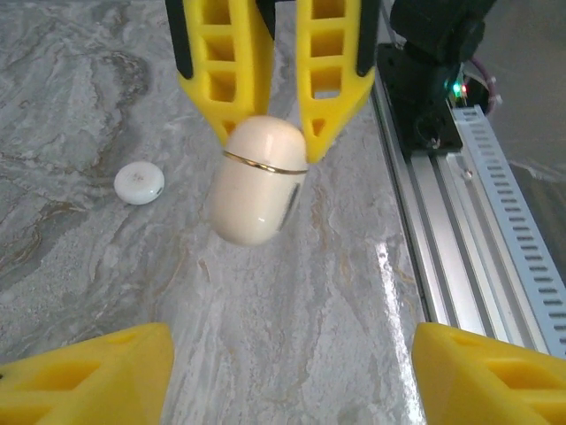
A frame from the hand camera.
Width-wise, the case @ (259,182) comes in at 2.8 cm.
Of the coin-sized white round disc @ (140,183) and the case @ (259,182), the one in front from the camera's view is the case.
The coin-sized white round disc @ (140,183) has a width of 4.9 cm.
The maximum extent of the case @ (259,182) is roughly 4.2 cm.
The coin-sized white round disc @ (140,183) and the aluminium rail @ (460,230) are 32.8 cm apart.
